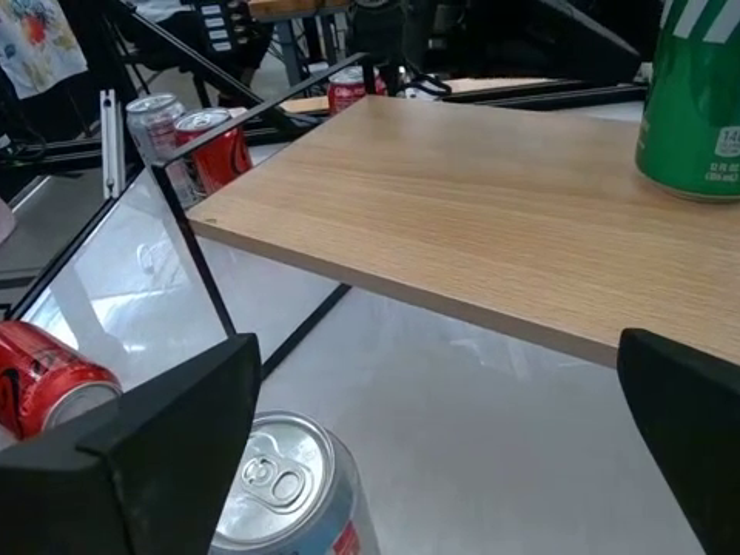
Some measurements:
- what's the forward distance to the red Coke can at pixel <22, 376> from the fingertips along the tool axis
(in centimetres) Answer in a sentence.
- The forward distance from the fingertips along the gripper's axis to the red Coke can at pixel <22, 376> is 17.6 centimetres.
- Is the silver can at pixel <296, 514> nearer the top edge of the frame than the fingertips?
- No.
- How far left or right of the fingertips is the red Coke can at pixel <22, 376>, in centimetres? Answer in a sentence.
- To be in line with the red Coke can at pixel <22, 376>, the fingertips should slide 24.6 centimetres left.
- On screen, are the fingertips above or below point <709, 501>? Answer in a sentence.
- In the picture, the fingertips are above point <709, 501>.
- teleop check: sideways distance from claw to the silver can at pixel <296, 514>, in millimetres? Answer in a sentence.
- The left/right gap between the gripper fingers and the silver can at pixel <296, 514> measures 43 millimetres left.
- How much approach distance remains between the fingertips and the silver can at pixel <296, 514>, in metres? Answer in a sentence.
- Looking down the gripper's axis, the fingertips are behind the silver can at pixel <296, 514> by 0.032 metres.
